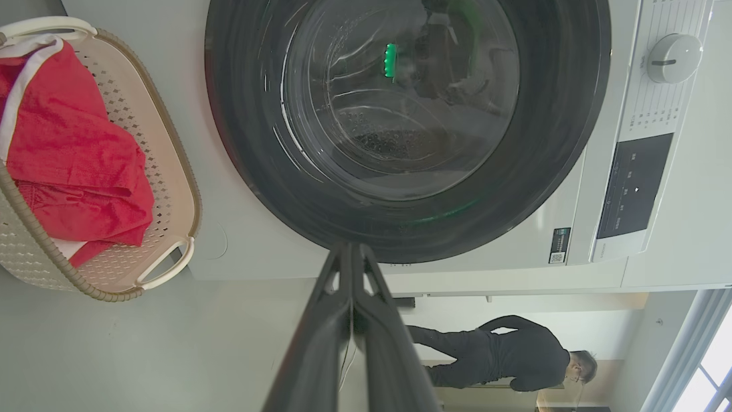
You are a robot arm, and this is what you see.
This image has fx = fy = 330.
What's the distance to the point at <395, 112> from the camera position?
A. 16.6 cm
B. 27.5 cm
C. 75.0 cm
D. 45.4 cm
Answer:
D. 45.4 cm
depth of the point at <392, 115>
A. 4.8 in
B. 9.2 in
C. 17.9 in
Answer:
C. 17.9 in
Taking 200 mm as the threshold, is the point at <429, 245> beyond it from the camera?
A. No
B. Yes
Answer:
B. Yes
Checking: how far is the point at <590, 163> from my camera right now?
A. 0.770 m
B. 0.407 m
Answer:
B. 0.407 m
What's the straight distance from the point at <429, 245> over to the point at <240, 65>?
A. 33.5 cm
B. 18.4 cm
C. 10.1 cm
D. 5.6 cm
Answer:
A. 33.5 cm
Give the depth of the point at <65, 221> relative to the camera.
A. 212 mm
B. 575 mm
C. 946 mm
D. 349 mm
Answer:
D. 349 mm
